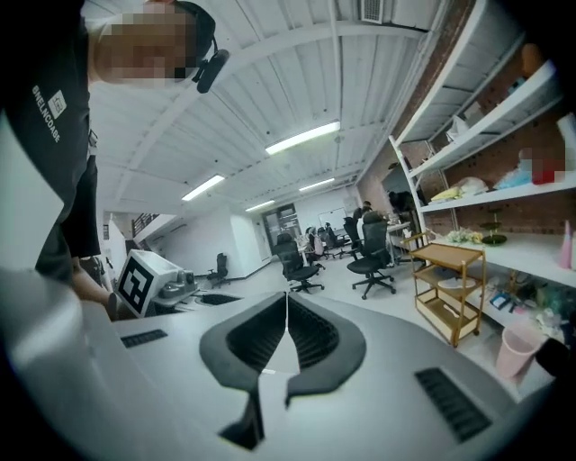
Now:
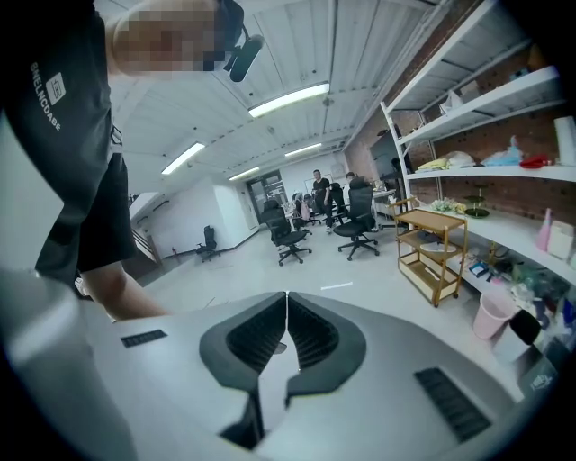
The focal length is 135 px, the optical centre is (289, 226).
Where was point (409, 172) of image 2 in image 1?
[422, 204]
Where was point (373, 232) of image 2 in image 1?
[388, 268]
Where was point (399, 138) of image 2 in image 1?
[409, 170]
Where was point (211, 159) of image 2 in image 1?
[229, 191]
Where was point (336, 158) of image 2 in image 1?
[348, 191]
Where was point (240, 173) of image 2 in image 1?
[256, 205]
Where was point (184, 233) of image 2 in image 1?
[197, 258]
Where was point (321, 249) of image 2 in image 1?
[334, 286]
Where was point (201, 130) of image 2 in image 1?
[221, 163]
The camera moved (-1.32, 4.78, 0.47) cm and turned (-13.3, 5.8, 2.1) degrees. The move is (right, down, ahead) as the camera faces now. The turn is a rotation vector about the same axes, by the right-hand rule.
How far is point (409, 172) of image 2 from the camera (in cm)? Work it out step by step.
In image 1: (422, 204)
Lens distortion: too large to triangulate
Depth ≈ 129.4 cm
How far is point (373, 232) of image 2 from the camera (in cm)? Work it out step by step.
In image 1: (388, 268)
Lens distortion: too large to triangulate
Depth ≈ 249.5 cm
